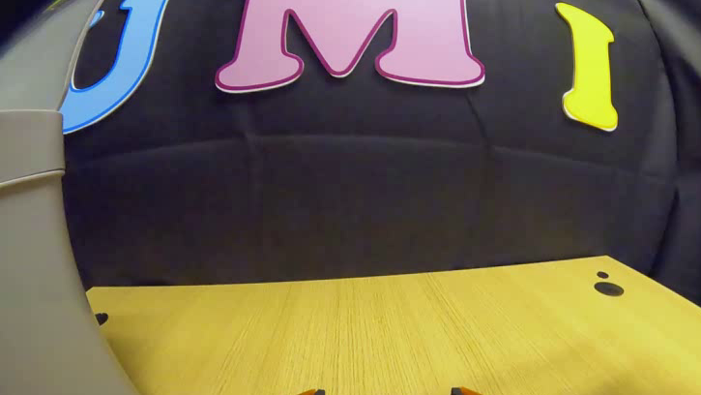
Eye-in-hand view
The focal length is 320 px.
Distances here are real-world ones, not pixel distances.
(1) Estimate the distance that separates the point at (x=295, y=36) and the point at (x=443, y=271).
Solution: approx. 18.2 inches
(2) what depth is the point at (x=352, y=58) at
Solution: approx. 14.5 inches
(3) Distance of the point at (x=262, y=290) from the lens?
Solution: approx. 17.7 inches
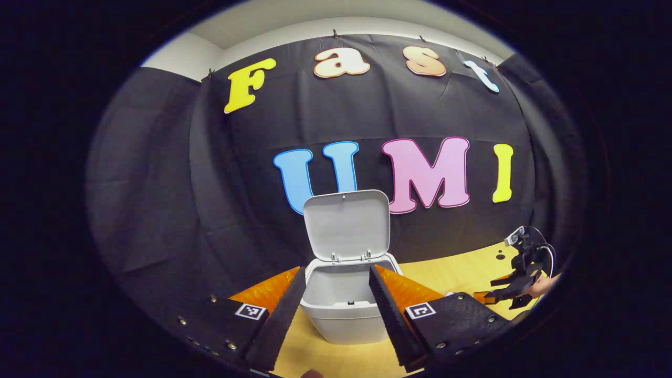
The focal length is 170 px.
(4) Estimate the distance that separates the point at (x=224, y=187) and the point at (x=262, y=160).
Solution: approx. 9.6 inches
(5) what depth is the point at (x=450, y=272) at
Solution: approx. 21.3 inches
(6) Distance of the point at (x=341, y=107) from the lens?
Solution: approx. 21.9 inches
